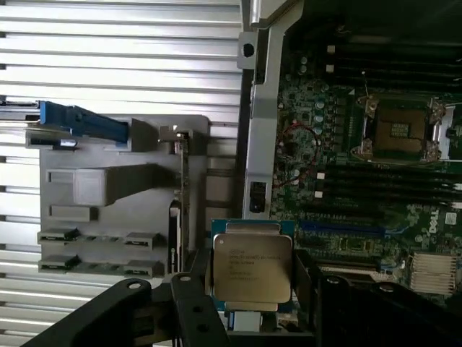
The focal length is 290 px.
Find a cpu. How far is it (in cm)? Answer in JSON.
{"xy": [252, 268], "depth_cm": 13.5}
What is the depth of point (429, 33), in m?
0.286
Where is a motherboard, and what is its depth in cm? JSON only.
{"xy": [346, 181], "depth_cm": 32.6}
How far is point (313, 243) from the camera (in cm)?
33.6
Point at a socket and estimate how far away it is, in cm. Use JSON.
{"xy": [397, 130], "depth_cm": 31.7}
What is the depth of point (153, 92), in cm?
34.8
